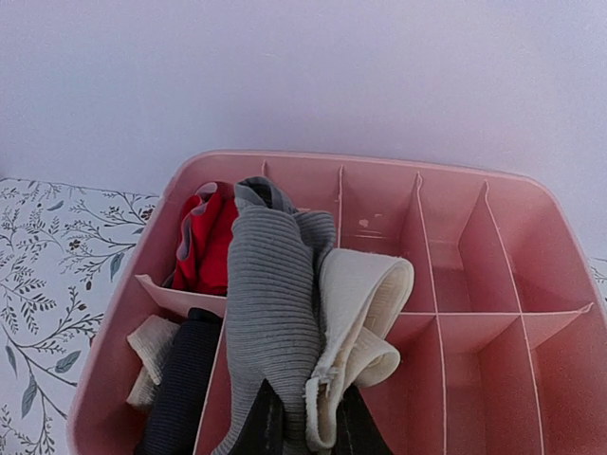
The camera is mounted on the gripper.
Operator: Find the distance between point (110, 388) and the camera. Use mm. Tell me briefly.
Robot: Roughly 142 mm from the viewpoint.
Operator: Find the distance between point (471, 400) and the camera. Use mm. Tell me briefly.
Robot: Roughly 185 mm from the viewpoint.
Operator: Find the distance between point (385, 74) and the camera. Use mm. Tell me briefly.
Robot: Roughly 201 mm from the viewpoint.
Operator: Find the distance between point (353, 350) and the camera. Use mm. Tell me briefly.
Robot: Roughly 86 mm from the viewpoint.
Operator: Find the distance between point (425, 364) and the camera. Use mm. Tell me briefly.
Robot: Roughly 171 mm from the viewpoint.
